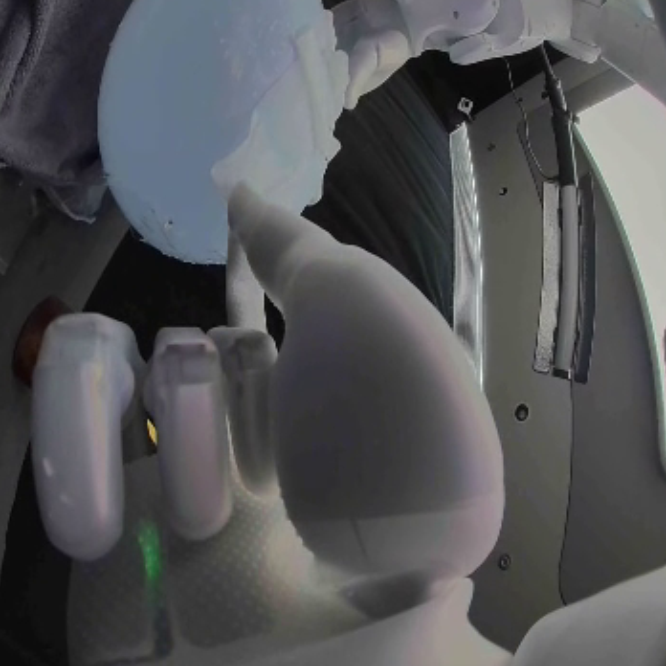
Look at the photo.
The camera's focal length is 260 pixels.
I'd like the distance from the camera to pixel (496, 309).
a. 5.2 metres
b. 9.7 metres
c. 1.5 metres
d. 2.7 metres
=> c.
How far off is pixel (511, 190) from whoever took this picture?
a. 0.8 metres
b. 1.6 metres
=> b.
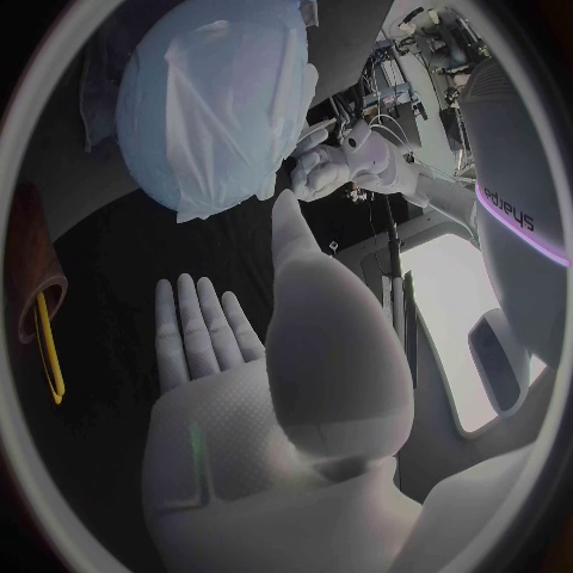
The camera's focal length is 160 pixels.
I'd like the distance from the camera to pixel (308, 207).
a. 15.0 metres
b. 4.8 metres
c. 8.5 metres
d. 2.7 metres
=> d.
